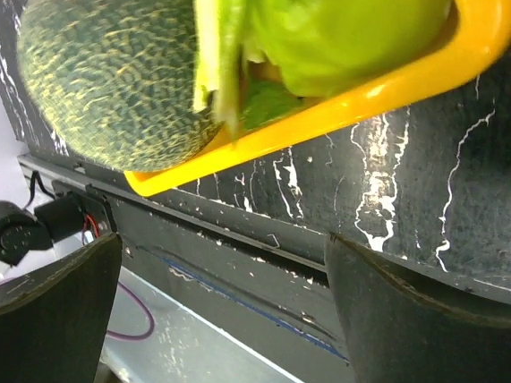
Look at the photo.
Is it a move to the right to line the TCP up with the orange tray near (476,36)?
Yes
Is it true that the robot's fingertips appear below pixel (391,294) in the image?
No.
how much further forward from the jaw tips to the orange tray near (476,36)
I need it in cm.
Approximately 1.3 centimetres.
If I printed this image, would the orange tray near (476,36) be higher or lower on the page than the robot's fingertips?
Higher.
